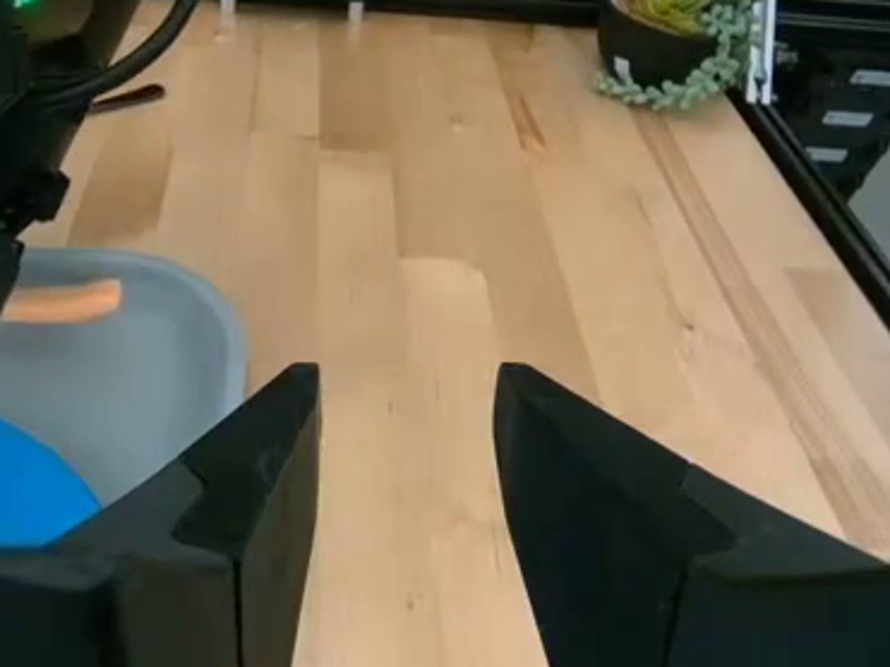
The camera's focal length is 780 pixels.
the tray @ (123,385) horizontal offset from tool tip (centimeters):
left by 11.3
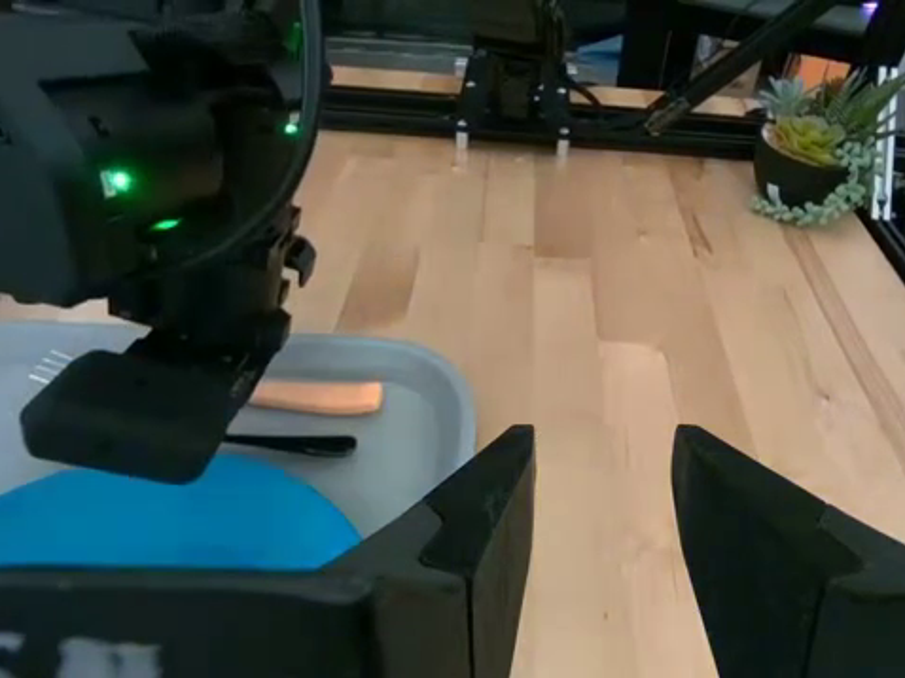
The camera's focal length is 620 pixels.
the tray @ (417,436) horizontal offset from tool tip (centimeters):
left by 9.1
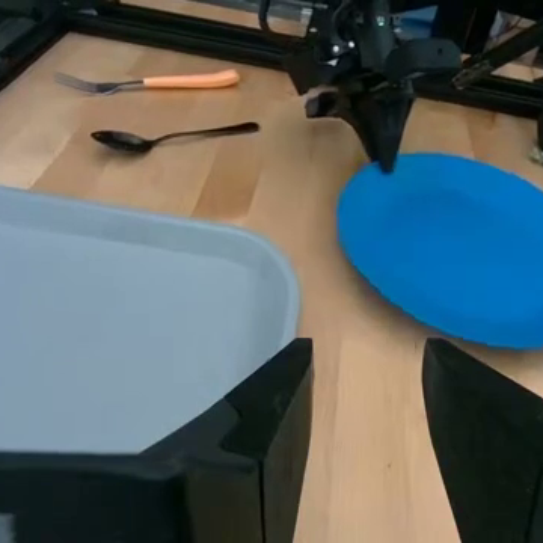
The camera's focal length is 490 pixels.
the dark spoon @ (118,141) horizontal offset from tool tip (centimeters):
left by 21.0
